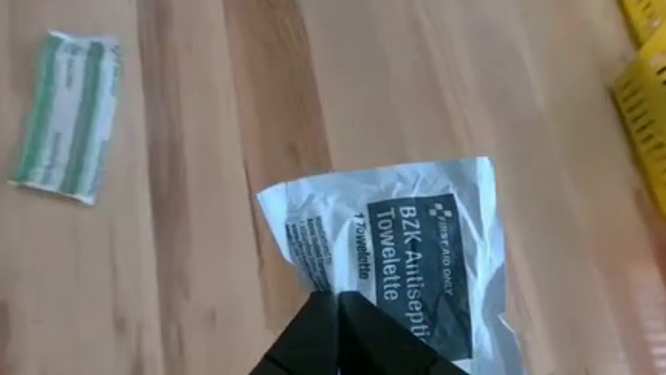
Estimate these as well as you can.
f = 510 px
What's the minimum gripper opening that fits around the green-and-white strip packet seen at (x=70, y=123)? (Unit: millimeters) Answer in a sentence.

The true width of the green-and-white strip packet seen at (x=70, y=123) is 35 millimetres.

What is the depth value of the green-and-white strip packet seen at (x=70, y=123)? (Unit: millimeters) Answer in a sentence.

The estimated depth of the green-and-white strip packet seen at (x=70, y=123) from the camera is 227 millimetres.

